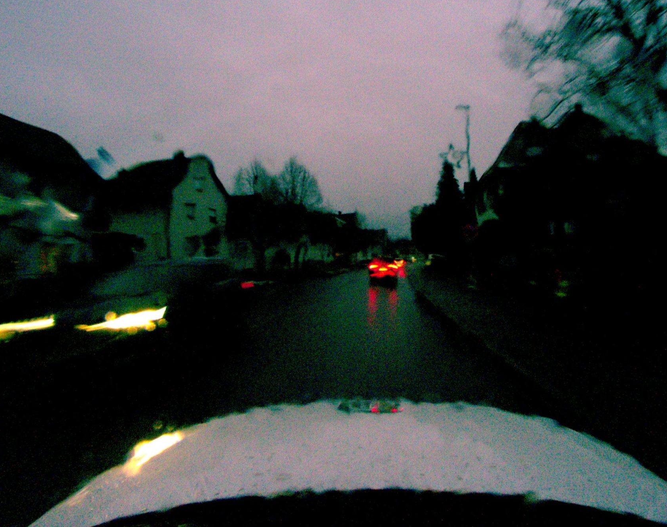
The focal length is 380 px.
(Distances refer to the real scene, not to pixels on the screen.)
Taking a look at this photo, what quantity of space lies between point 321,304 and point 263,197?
706 inches

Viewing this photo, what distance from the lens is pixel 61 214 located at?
2021 centimetres

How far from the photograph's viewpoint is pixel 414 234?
1676 inches

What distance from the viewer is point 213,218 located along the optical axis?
37.0 metres

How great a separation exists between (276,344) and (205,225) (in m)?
30.4

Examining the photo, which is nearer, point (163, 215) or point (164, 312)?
point (164, 312)

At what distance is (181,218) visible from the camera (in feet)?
106

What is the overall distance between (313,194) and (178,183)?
42.0 ft

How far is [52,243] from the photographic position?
1945cm

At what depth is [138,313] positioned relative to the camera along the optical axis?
555 cm

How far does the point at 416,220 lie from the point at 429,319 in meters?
32.6

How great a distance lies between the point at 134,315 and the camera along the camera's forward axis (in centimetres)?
548

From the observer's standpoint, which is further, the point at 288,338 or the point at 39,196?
the point at 39,196

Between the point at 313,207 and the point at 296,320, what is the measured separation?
3080cm

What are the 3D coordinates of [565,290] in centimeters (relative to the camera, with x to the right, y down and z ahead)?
(492, 57, 772)

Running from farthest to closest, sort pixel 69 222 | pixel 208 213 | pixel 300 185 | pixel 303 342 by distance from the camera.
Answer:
pixel 300 185
pixel 208 213
pixel 69 222
pixel 303 342

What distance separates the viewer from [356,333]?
789 centimetres

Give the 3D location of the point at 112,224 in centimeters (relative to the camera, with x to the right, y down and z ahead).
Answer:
(-1783, -314, 3290)

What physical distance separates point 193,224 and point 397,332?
2939cm

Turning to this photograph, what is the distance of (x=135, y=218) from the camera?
32.3 m

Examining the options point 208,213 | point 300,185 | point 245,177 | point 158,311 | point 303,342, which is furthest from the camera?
point 300,185

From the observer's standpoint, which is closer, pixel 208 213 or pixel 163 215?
pixel 163 215

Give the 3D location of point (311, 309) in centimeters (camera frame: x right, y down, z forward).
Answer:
(-63, 139, 1199)
